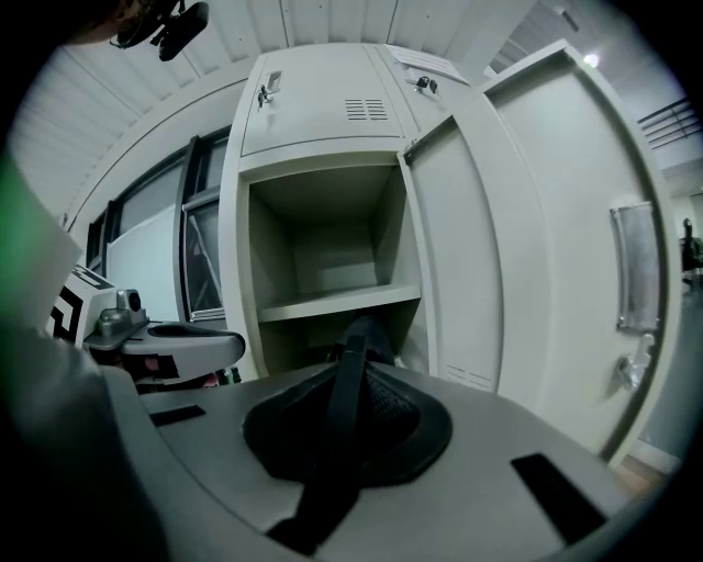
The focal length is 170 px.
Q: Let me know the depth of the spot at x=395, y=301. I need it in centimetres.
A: Approximately 26.2 cm.
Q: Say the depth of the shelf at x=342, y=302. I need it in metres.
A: Roughly 0.256 m.
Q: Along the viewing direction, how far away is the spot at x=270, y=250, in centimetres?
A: Looks like 36.8 cm.
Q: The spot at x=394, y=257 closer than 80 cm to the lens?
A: yep
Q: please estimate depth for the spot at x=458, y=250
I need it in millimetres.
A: It's roughly 172 mm from the lens.
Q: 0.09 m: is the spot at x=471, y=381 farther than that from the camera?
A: yep
